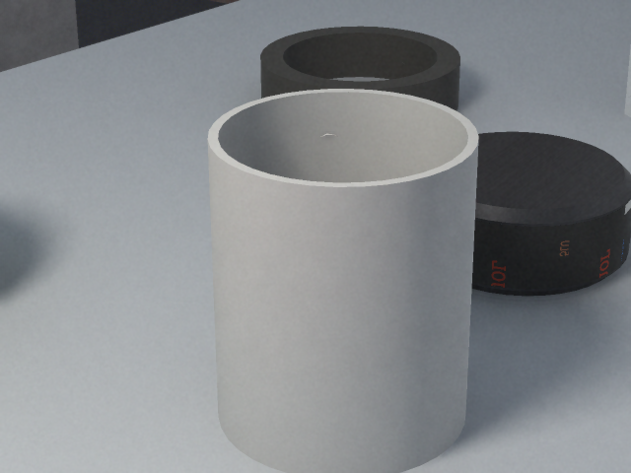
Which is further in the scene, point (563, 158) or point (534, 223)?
point (563, 158)

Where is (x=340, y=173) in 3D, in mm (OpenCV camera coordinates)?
(8, -20, 470)

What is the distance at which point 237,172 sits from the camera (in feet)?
1.320

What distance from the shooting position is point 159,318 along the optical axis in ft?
1.708

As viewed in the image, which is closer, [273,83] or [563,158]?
[563,158]

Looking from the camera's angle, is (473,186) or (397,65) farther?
(397,65)

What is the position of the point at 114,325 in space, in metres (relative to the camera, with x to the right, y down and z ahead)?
(-0.071, 0.032, 0.516)

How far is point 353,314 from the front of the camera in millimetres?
406

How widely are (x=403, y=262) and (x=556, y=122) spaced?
314 mm

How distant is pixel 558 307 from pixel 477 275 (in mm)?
31

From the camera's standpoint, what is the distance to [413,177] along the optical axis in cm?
39.5

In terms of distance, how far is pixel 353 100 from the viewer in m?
0.459

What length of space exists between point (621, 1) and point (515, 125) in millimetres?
229

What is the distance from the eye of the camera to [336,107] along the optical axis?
0.460 meters

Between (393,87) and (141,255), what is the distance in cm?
16.6

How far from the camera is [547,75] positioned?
0.760 m

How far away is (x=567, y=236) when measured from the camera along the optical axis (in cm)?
52.2

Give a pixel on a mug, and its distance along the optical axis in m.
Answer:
(342, 278), 0.401 m
